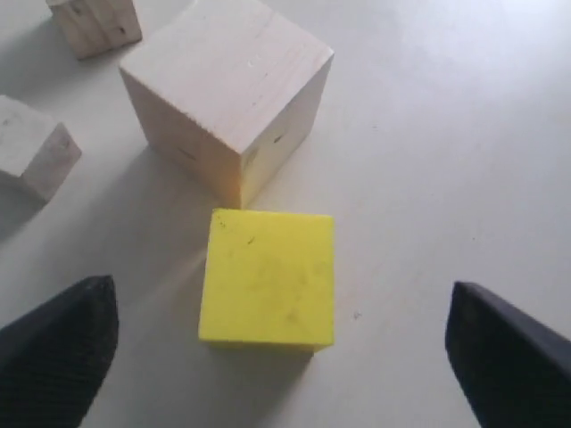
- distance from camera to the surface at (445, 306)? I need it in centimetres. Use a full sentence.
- In this image, the depth of the surface at (445, 306) is roughly 26.7cm.
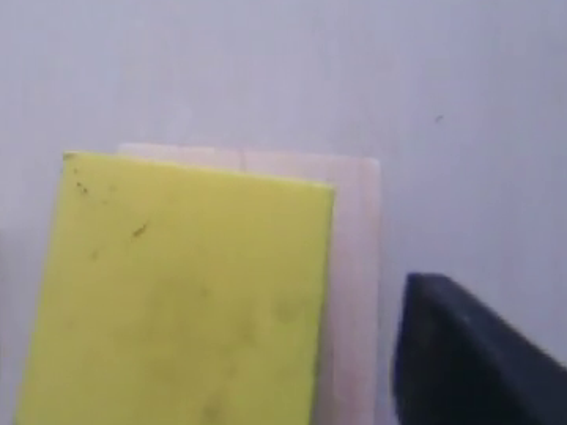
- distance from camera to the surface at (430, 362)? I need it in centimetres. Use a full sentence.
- In this image, the depth of the surface at (430, 362) is roughly 11.1cm.
